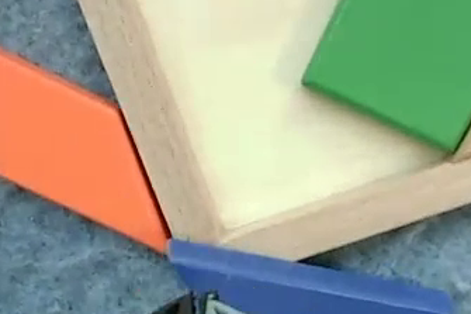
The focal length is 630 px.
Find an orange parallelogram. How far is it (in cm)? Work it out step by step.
Position in the image: (31, 128)
Endpoints: (15, 182), (64, 80)
Size in pixels = sqrt((64 - 15)**2 + (182 - 80)**2) = 113 px
True size ~ 2.5 cm
Depth = focal length * true size / size in pixels = 630 * 2.5 / 113 = 13.9 cm
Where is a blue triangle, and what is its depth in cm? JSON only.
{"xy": [340, 313], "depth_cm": 14.3}
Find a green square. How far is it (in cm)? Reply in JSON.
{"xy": [425, 27], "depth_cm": 12.8}
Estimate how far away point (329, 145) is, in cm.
14.2
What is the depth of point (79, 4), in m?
0.141
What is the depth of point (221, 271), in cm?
13.9
